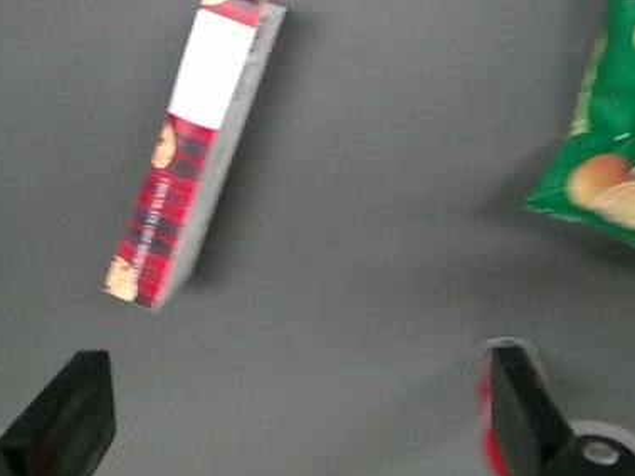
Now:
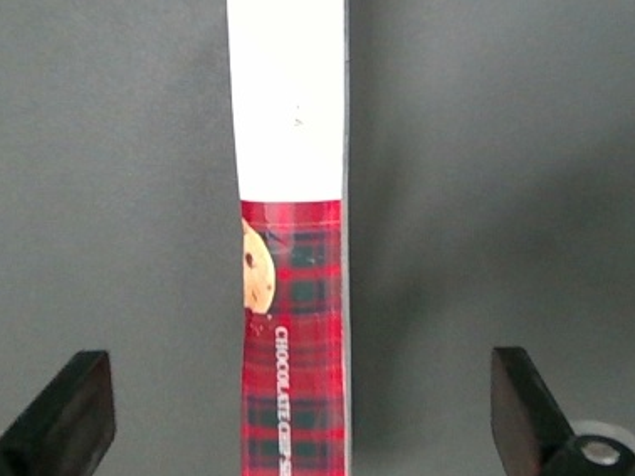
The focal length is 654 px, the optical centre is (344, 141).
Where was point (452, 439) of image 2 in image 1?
[247, 289]
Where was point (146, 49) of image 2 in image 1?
[161, 8]
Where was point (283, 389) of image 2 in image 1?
[156, 208]
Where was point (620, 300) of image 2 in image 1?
[365, 250]
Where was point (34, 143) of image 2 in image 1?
[80, 34]
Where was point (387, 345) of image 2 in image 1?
[231, 224]
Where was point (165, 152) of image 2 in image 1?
[150, 69]
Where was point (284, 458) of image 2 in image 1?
[143, 243]
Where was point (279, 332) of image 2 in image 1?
[165, 181]
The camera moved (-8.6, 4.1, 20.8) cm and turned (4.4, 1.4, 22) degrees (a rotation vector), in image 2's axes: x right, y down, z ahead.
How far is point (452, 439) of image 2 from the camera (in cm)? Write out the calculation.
In image 1: (247, 289)
Lens distortion: small
Without the rotation = (247, 289) rotated by (-4.4, -1.4, -22) degrees = (303, 372)
Parallax in x = 303 - 452 = -149 px
Pixels from centre = 303 - 344 = -41 px
Depth = (focal length × move right - pixels from centre × move ahead) / parallax = (654 × (-8.6) - (-41) × 20.8) / (-149) = (-5624.4 - (-852.8)) / (-149) = -4771.6 / (-149) = 32.0 cm
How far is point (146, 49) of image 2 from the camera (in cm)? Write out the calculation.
In image 1: (161, 8)
Lens distortion: small
Without the rotation = (161, 8) rotated by (-4.4, -1.4, -22) degrees = (119, 138)
Parallax in y = 138 - 49 = 89 px
Pixels from centre = 138 - 141 = -3 px
Depth = (focal length × move down - pixels from centre × move ahead) / parallax = (654 × 4.1 - (-3) × 20.8) / 89 = (2681.4 - (-62.4)) / 89 = 2743.8 / 89 = 30.8 cm
